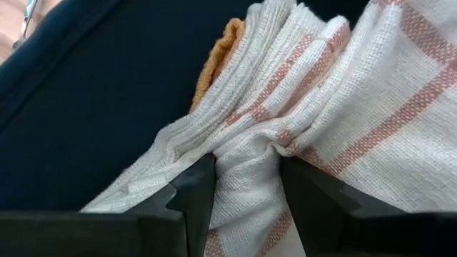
<question>How close are the fingertips to the towel at column 343, row 107, distance-wise, in inches? Number only.</question>
<answer>1.9</answer>
